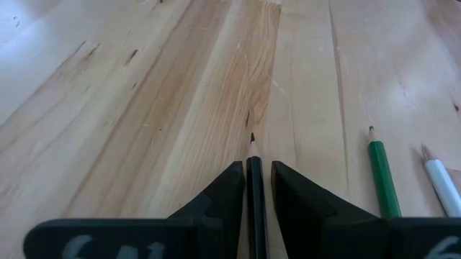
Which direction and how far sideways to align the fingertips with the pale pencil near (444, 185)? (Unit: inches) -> Right by 2.7 inches.
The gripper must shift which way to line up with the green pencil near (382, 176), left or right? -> Right.
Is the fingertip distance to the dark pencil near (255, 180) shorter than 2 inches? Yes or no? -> Yes.
